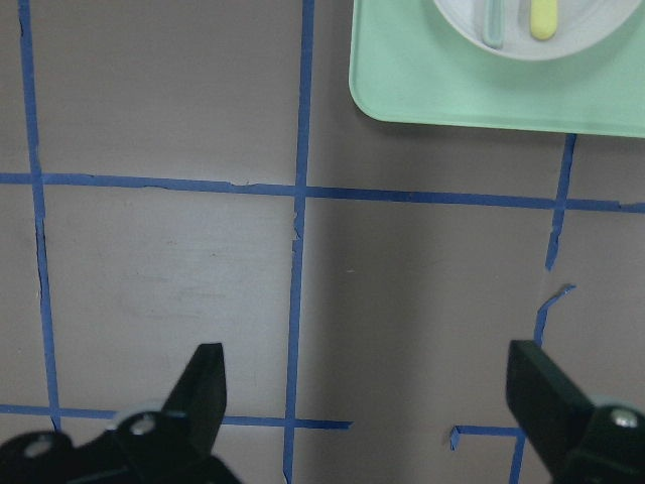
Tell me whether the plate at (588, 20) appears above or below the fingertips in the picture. above
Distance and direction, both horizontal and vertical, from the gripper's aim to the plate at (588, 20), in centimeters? 19.7 to the right, 17.0 up
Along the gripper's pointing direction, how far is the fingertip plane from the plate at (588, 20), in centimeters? 27.7
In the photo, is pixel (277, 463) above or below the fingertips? below
